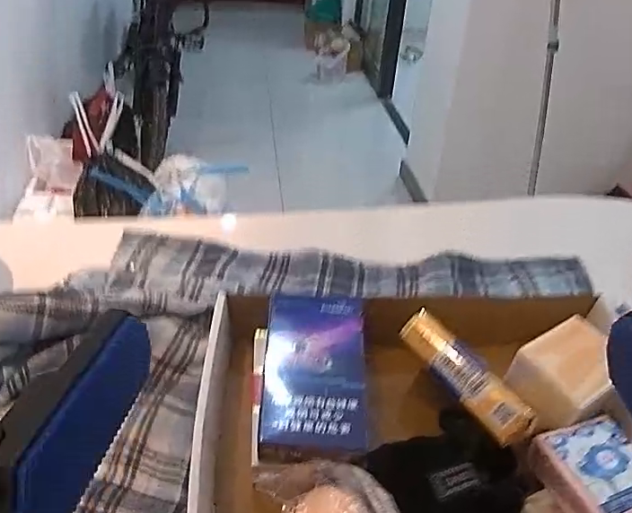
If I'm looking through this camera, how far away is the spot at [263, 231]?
About 44.6 cm from the camera.
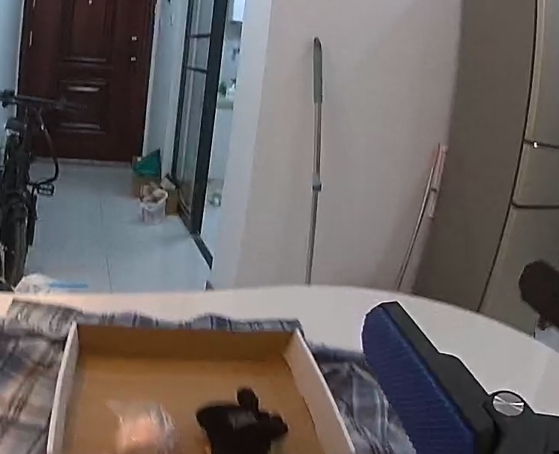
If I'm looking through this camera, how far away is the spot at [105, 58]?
About 370.0 cm from the camera.
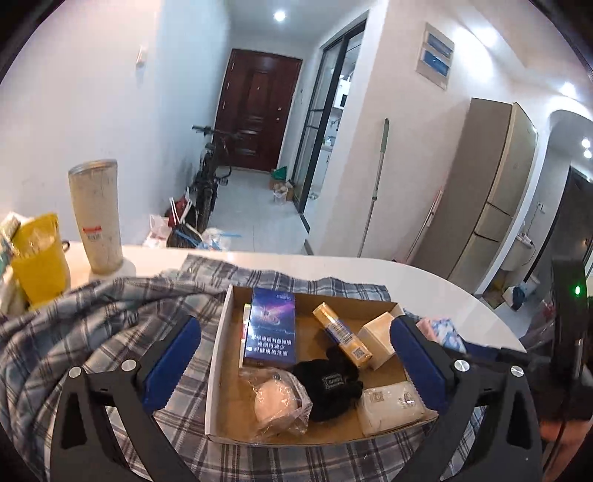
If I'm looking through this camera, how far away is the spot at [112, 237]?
About 26.0 cm from the camera.
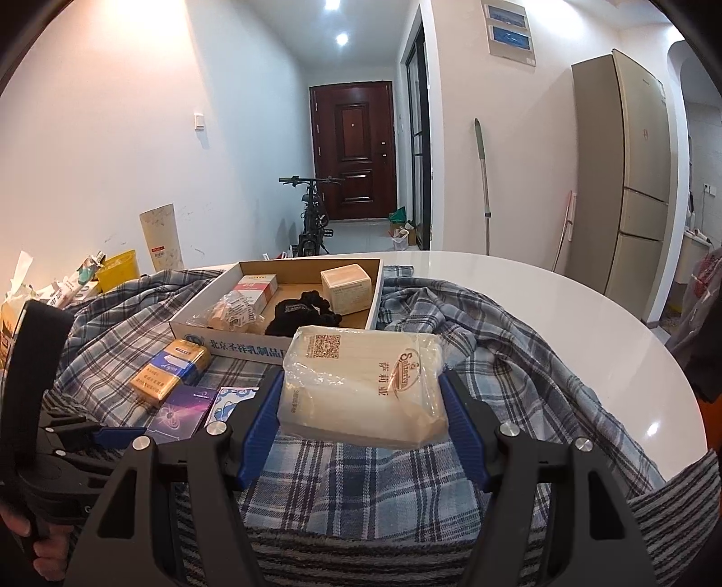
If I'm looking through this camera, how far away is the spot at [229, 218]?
About 151.3 cm from the camera.
